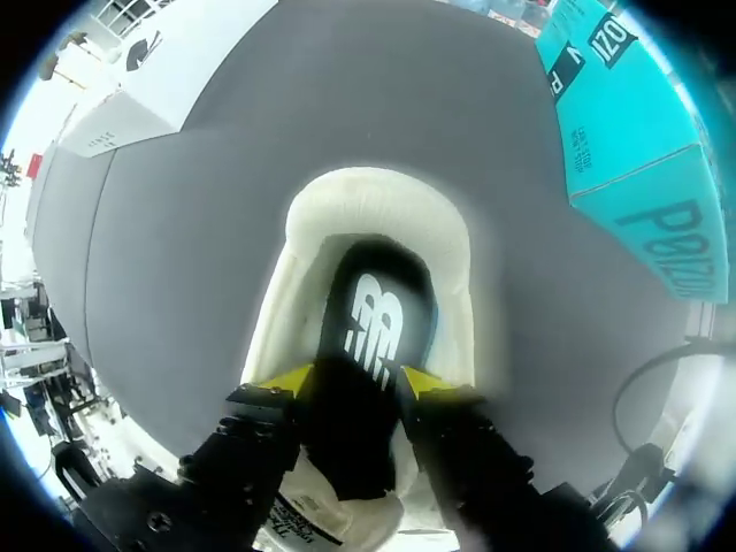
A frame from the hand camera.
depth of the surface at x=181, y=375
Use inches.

around 6.9 inches

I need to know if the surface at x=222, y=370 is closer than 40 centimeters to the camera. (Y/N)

Y

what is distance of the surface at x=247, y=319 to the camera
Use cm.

around 16.9 centimeters

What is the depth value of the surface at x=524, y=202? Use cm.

around 15.3 centimeters

